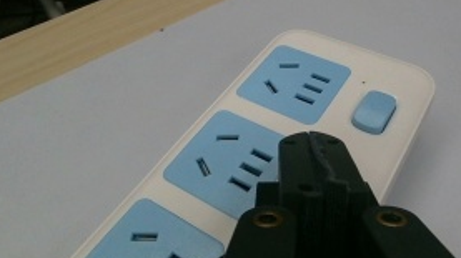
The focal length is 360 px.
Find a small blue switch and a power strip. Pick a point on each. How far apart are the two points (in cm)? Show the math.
Small blue switch: pixel (375, 110), depth ≈ 12.9 cm
Power strip: pixel (320, 85), depth ≈ 13.9 cm
Gap in the image plane ≈ 2.2 cm
Depth gap = 13.9 − 12.9 = 1.0 cm
Total distance = √(gap in the image plane² + depth gap²) = √(2.2² + 1.0²) = 2.4 cm
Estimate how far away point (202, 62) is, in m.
0.196
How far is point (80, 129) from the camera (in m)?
0.173
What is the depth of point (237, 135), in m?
0.127
